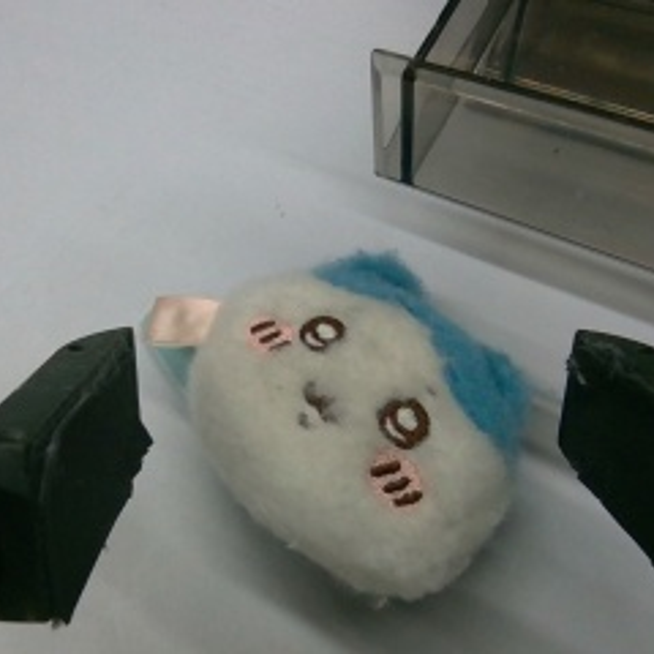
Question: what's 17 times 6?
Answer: 17 times 6 is 102.

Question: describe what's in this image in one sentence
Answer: A white and blue plush toy with an embroidered face lies on a white surface between two dark gripper fingers, with a clear smoky plastic container at the upper right.

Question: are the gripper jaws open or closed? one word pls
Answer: Open

Question: Jaw opening for the little plush toy @ (355, 431) in centimeters? No need to be exact. Tell me briefly.
Answer: The little plush toy @ (355, 431): about 6 cm.

